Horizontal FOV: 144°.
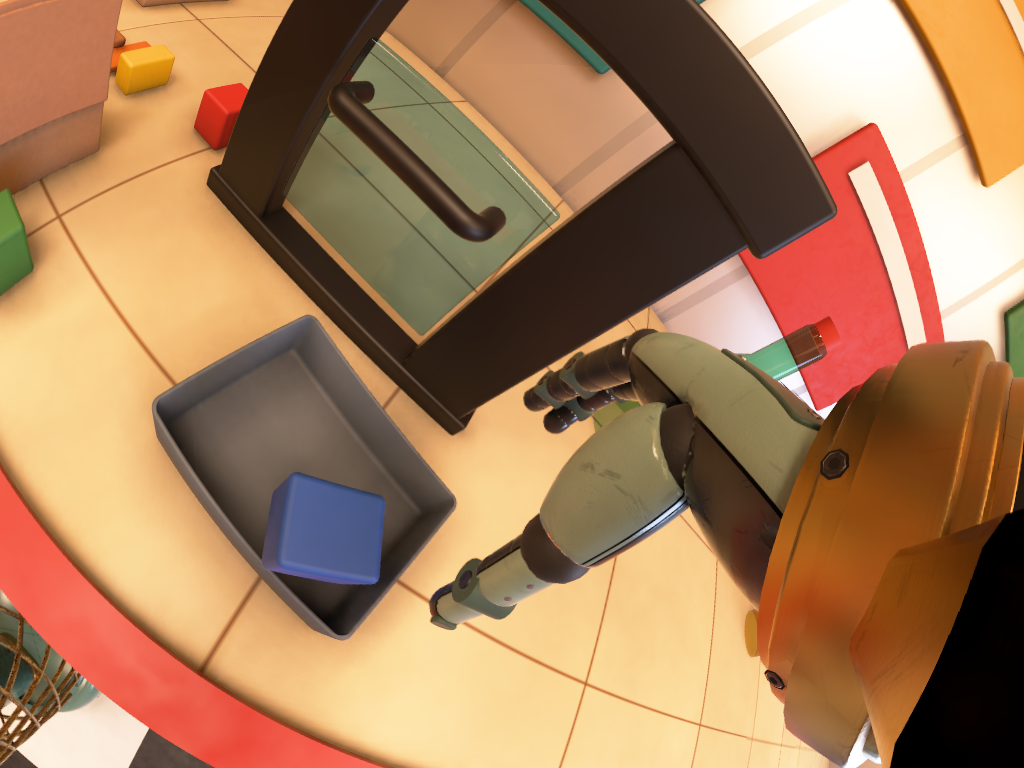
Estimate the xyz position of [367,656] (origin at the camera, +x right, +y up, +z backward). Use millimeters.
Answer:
(-99, -187, -224)

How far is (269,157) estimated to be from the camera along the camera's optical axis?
0.786ft

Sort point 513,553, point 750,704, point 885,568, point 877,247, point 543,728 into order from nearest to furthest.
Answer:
point 885,568 → point 513,553 → point 543,728 → point 750,704 → point 877,247

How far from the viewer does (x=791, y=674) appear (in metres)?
0.03

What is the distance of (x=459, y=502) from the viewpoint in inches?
13.29

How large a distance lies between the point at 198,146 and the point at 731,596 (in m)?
1.06

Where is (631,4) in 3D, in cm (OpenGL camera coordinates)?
(5.6, 17.9, -12.7)

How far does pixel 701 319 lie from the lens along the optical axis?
92.4cm

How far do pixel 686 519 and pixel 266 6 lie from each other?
1201 millimetres

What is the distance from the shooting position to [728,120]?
14.9 centimetres

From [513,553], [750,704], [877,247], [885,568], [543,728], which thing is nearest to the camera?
[885,568]

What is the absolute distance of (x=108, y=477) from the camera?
0.15m

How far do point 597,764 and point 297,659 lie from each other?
1.096 ft

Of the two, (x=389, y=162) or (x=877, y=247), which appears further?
(x=877, y=247)

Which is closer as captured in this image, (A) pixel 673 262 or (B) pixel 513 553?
(B) pixel 513 553

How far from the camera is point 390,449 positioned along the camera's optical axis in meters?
0.28

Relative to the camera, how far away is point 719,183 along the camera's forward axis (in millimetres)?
171

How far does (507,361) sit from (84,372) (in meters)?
0.30

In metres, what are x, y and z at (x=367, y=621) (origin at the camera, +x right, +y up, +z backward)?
(-0.100, -0.164, -0.237)

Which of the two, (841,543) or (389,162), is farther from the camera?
(389,162)

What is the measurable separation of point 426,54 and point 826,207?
939 mm

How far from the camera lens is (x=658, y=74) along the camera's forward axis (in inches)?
5.79

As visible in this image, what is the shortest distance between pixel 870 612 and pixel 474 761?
0.35 metres
